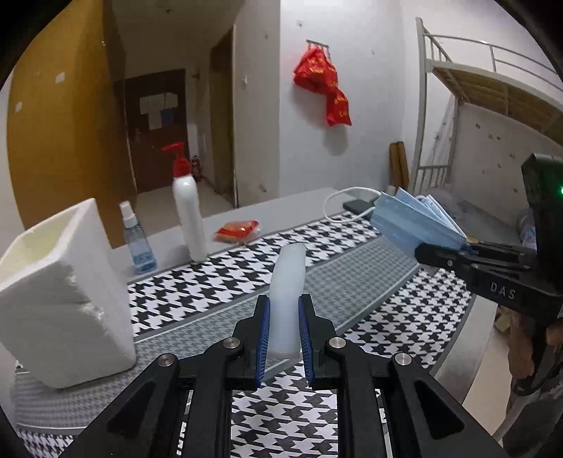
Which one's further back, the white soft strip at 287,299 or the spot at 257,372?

Measured from the camera, the farther of the white soft strip at 287,299 and the spot at 257,372 is the white soft strip at 287,299.

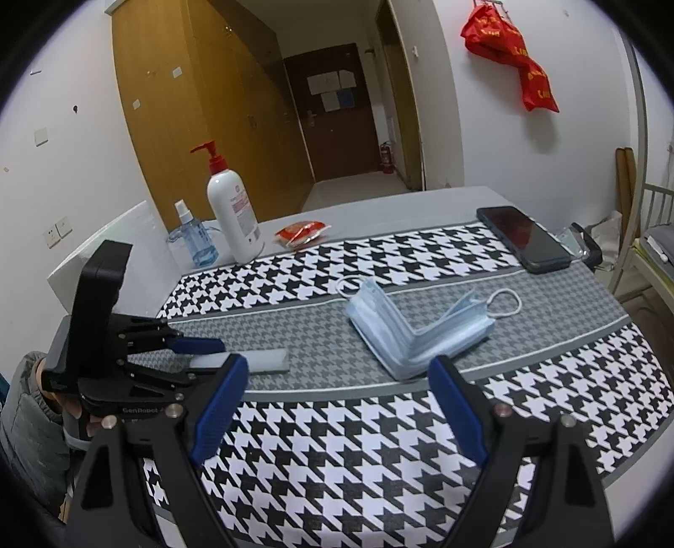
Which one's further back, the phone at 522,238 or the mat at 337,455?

Measured from the camera, the farther of the phone at 522,238 and the mat at 337,455 is the phone.

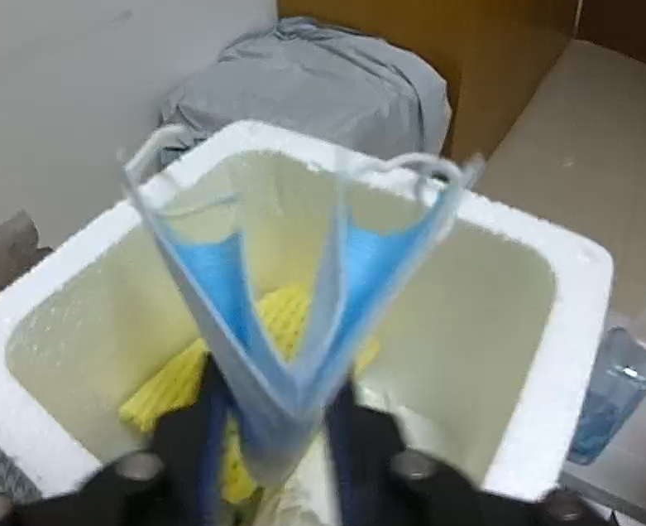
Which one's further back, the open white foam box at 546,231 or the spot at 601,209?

Measured from the camera, the farther of the open white foam box at 546,231 and the spot at 601,209 is the spot at 601,209.

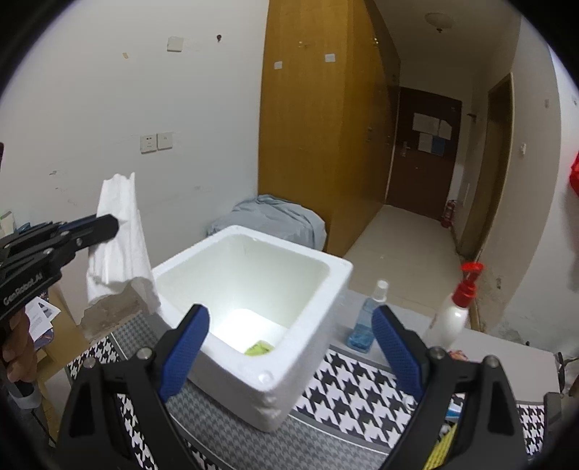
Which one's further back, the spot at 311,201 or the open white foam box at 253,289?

Measured from the camera, the farther of the spot at 311,201 and the open white foam box at 253,289 is the spot at 311,201.

